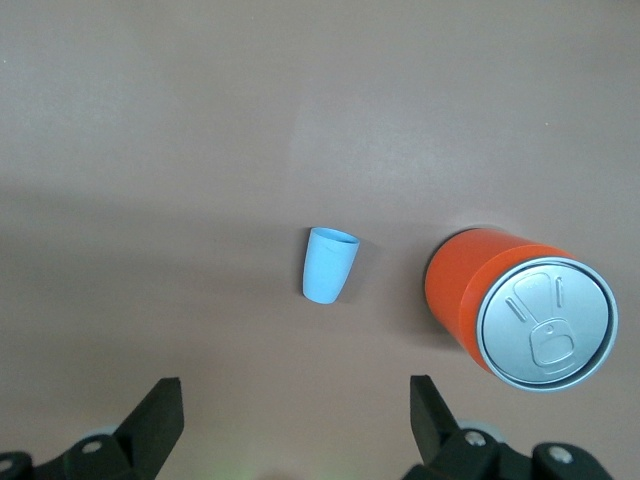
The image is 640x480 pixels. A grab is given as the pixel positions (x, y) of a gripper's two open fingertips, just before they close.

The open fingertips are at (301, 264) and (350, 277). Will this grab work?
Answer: Yes

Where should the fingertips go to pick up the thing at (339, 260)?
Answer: [[299, 259], [354, 275]]

